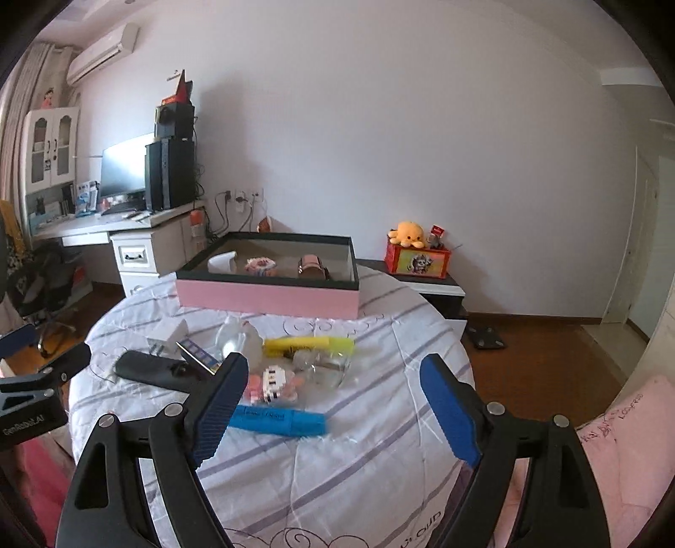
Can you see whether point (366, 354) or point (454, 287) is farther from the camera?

point (454, 287)

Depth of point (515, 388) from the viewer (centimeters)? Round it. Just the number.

110

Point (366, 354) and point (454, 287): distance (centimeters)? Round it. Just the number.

112

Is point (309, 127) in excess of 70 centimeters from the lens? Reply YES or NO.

YES

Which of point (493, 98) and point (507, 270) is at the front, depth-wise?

point (493, 98)

